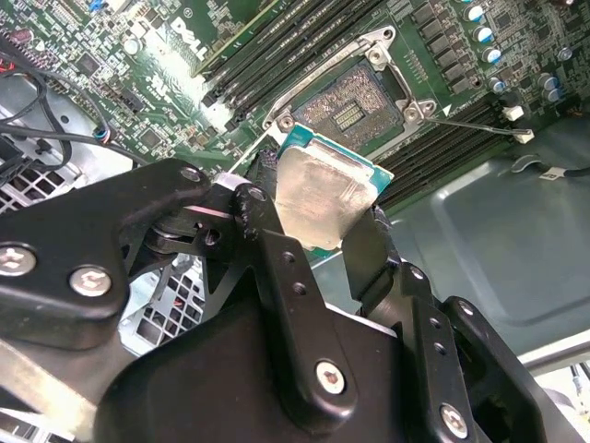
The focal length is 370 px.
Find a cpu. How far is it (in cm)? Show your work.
Position in the image: (322, 184)
Edge pixels: (276, 170), (359, 216)
Apparent size = √((359 - 276)² + (216 - 170)²) = 95 px
Real size ≈ 3.9 cm
Distance from the camera = focal length × real size / apparent size = 370 × 3.9 / 95 = 15.2 cm
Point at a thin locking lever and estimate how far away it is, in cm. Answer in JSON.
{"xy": [475, 126], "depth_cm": 24.8}
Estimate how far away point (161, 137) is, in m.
0.261
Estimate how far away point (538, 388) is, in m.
0.092
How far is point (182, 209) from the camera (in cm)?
9.8
